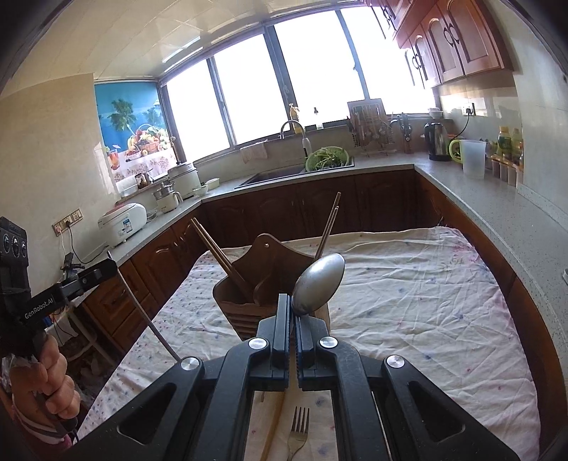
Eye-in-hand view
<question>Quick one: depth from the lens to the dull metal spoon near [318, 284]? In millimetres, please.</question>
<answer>Close to 102 mm.</answer>
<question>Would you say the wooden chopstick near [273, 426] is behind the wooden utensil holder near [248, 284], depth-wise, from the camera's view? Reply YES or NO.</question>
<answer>NO</answer>
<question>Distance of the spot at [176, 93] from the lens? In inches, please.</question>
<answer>70 in or so.</answer>
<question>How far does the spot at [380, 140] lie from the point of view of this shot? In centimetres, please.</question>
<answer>Roughly 131 cm from the viewpoint.</answer>
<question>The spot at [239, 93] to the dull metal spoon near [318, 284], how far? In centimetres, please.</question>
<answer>roughly 222 cm</answer>
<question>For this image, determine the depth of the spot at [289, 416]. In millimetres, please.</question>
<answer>Its depth is about 228 mm.</answer>
